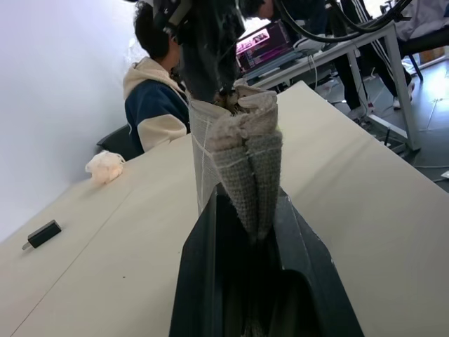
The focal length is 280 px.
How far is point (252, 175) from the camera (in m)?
0.063
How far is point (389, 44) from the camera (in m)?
1.220
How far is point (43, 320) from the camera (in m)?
0.271
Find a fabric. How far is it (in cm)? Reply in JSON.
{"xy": [156, 110], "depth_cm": 85.6}
